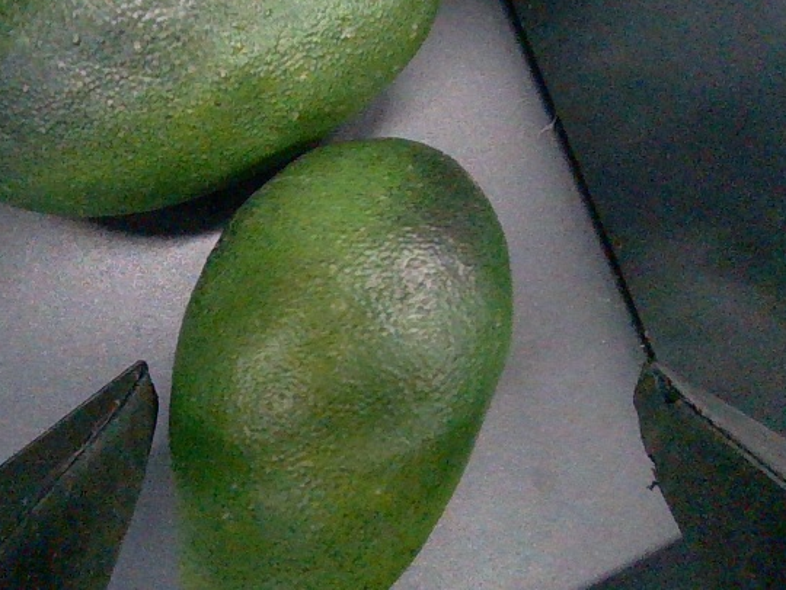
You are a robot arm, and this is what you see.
1. In the wrist camera image, does the gripper need to move up or down to point straight at the avocado?
up
2. Compute the lateral displacement of the avocado from the center of the fingertips. [cm]
left: 0.7 centimeters
3. From this vantage point, how far off is the avocado in cm?
8.6 centimeters
